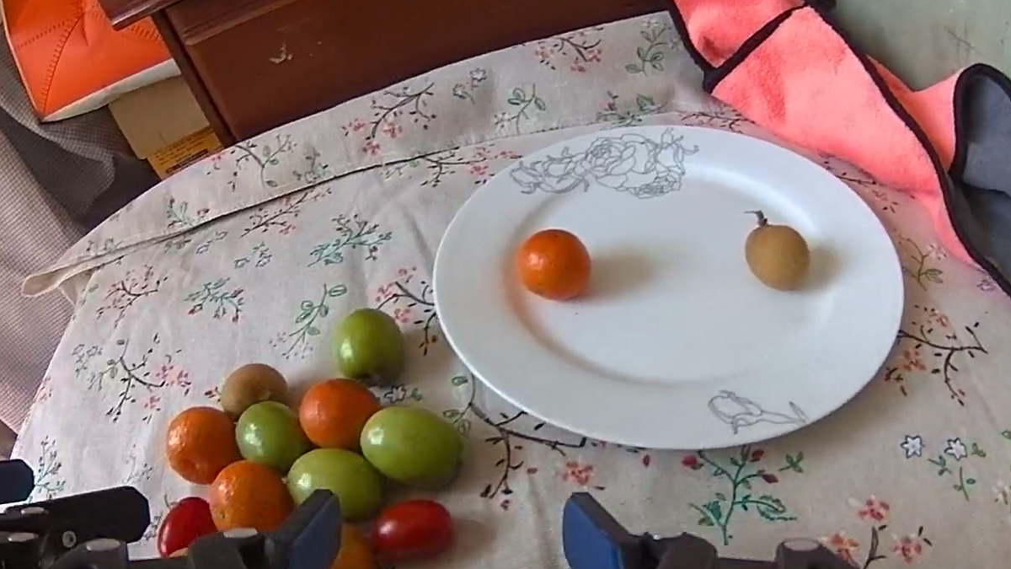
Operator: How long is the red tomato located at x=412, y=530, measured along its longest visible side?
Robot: around 2.8 centimetres
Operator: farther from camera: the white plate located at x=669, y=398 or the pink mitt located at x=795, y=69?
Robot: the pink mitt
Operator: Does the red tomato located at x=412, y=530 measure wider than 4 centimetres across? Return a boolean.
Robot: false
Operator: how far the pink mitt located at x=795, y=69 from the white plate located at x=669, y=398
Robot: around 23.8 centimetres
